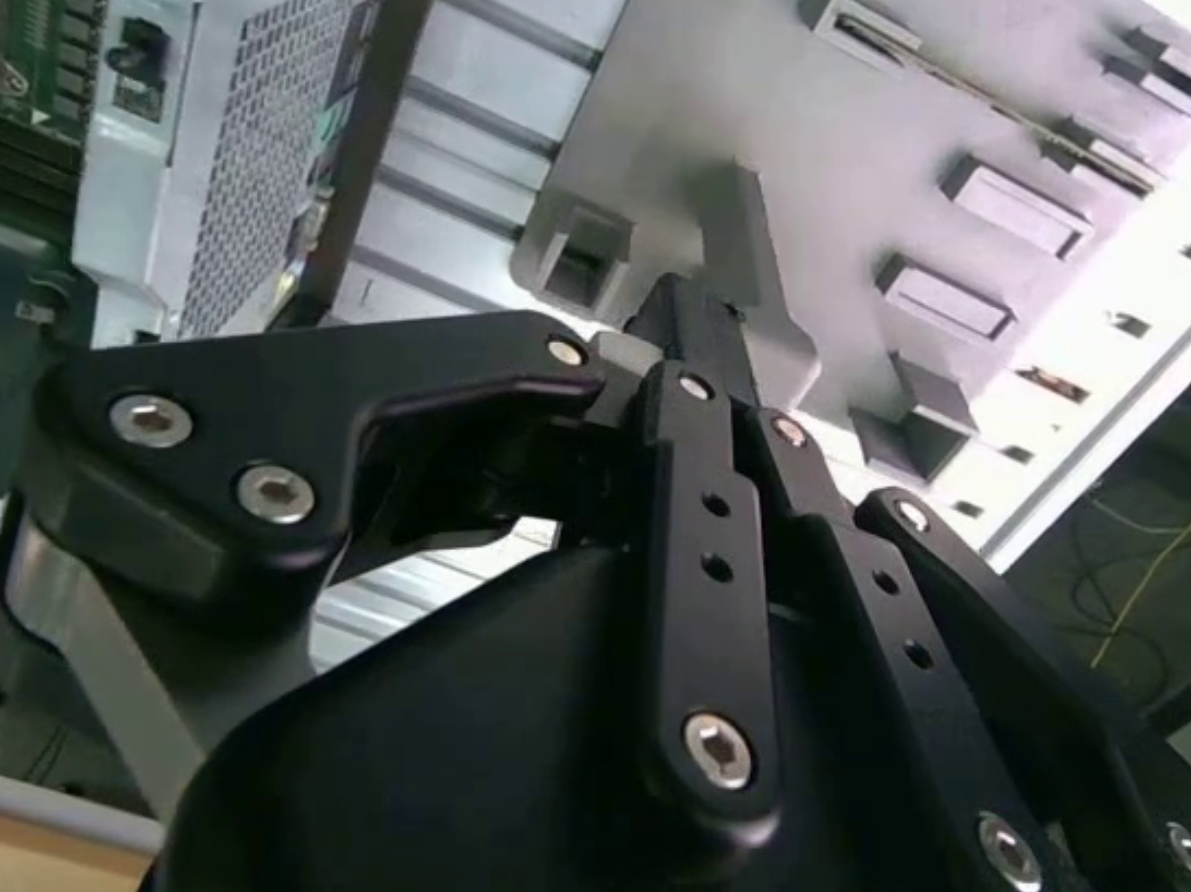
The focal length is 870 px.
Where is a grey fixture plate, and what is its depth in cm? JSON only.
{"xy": [714, 77], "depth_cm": 32.6}
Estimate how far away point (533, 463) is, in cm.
11.3
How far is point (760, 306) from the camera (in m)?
0.239
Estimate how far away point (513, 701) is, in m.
0.070
